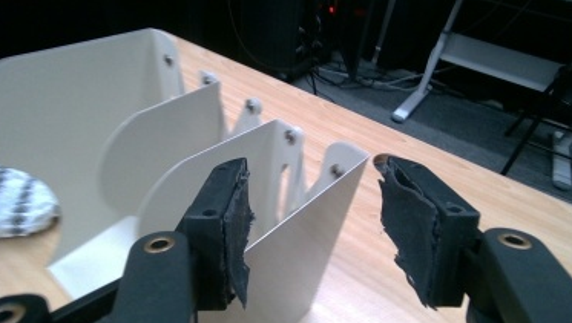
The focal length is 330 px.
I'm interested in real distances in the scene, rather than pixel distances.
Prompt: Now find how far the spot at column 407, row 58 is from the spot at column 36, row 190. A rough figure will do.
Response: My estimate is 220 cm.

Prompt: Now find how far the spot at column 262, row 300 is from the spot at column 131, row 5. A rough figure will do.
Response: My estimate is 155 cm.

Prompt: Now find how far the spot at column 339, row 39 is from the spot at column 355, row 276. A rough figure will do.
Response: My estimate is 205 cm.

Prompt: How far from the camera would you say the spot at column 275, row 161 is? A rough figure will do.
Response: 22 cm, roughly.

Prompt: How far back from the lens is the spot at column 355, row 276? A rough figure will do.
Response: I'd say 31 cm.

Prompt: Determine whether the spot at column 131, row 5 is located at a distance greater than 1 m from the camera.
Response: Yes.

